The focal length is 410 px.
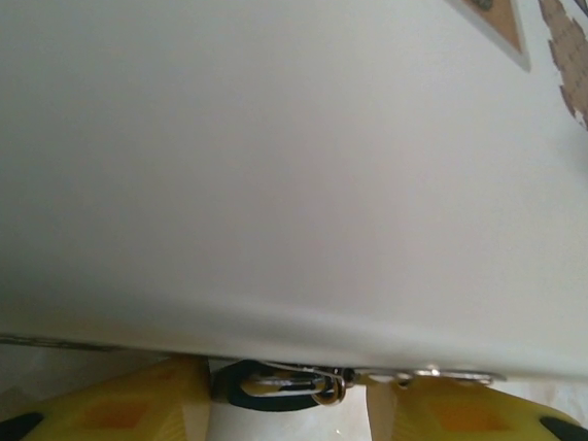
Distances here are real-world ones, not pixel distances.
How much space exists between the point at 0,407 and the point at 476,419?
92 millimetres

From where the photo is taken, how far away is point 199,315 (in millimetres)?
44

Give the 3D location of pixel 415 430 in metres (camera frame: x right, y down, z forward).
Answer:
(0.018, 0.032, 0.061)

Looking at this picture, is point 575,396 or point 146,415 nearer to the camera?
point 146,415

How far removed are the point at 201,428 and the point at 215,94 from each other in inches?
2.76

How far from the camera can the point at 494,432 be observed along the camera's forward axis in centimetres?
6.0

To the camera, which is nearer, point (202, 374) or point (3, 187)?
point (3, 187)

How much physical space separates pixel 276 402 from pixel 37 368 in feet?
0.173

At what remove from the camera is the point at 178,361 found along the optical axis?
0.084 metres

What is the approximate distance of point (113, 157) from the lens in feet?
0.137

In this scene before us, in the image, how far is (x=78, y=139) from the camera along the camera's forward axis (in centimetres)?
4.0

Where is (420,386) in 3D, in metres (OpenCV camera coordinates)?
(0.023, 0.030, 0.074)

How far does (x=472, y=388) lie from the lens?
2.88 inches

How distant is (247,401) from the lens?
91 mm

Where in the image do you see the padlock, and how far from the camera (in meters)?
(262, 385), 0.088 meters

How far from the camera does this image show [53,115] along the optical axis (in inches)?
1.53

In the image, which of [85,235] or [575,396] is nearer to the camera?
[85,235]

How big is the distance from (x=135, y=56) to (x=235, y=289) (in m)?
0.027
